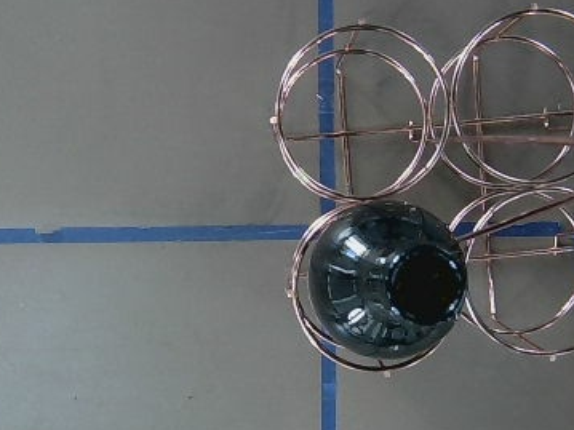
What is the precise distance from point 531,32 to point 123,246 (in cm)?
29.7

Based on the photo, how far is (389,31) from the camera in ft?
1.303

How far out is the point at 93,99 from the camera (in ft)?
1.585

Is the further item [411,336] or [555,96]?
[555,96]

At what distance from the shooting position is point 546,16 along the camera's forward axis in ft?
1.564

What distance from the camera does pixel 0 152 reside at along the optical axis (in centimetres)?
48.5

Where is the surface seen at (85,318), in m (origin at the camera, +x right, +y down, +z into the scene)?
(-0.132, 0.068, 0.487)

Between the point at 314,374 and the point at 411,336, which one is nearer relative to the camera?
the point at 411,336

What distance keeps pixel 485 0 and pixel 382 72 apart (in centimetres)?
7.9

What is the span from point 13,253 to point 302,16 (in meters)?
0.241

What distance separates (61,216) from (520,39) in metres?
0.312

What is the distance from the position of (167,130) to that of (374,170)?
0.136m

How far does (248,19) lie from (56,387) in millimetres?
270

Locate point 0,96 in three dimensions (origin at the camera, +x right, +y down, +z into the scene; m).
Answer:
(-0.181, -0.075, 0.484)

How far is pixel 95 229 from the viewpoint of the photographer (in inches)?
19.11

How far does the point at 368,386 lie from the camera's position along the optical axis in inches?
19.10

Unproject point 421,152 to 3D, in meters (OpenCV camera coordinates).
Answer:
(0.081, -0.037, 0.444)

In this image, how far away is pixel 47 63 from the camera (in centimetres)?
48.3

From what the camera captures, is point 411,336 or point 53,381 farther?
point 53,381

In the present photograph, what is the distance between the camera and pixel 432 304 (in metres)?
0.228

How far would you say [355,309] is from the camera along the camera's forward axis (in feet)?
1.007
